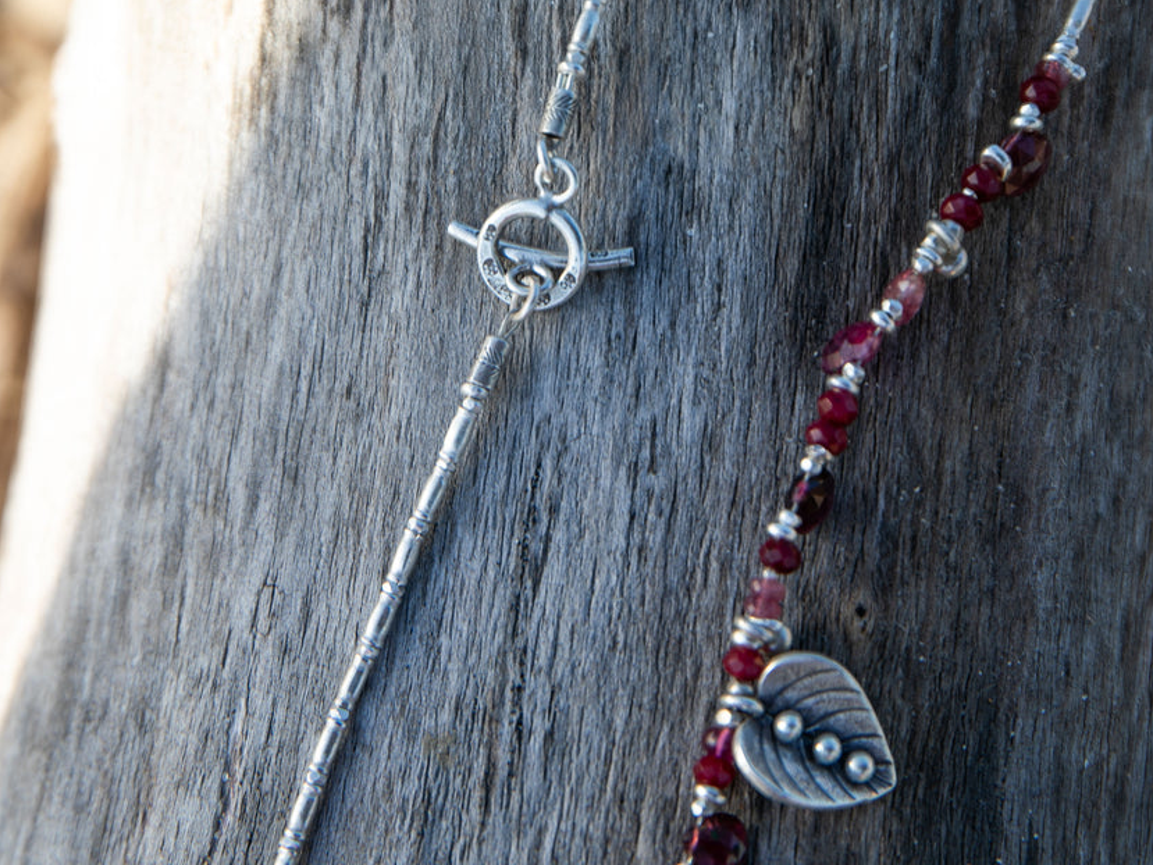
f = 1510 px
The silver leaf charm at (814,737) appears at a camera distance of 15 cm.
